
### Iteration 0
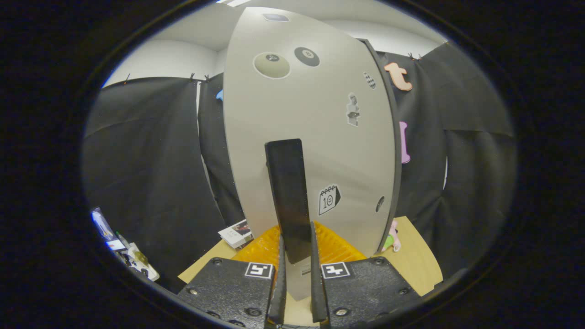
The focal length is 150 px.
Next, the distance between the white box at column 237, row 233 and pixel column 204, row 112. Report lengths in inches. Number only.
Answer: 41.8
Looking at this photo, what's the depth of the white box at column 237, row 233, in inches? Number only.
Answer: 26.5

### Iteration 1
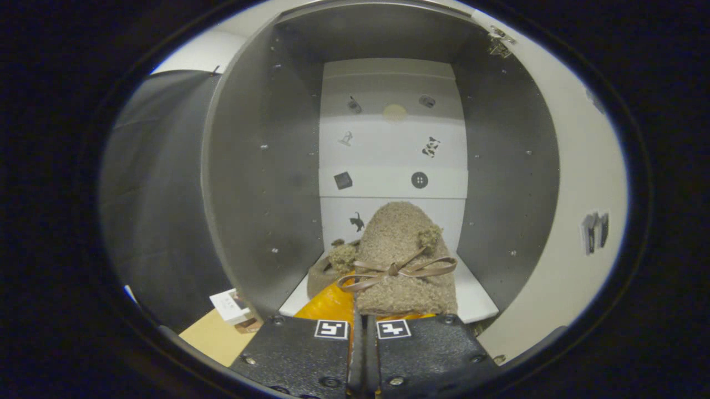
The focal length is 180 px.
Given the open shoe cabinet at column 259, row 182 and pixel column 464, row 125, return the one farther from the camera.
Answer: pixel column 464, row 125
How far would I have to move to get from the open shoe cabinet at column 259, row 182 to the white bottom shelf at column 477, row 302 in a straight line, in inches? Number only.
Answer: 15.7
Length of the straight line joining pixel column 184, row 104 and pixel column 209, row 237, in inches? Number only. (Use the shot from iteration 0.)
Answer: 51.3
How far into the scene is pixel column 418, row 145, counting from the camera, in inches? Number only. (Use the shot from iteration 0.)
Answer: 29.1
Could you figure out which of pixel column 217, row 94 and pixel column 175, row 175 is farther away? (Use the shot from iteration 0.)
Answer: pixel column 217, row 94
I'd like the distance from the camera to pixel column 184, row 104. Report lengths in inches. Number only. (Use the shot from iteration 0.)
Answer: 33.0
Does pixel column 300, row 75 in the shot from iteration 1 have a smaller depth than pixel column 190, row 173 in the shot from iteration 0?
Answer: Yes.
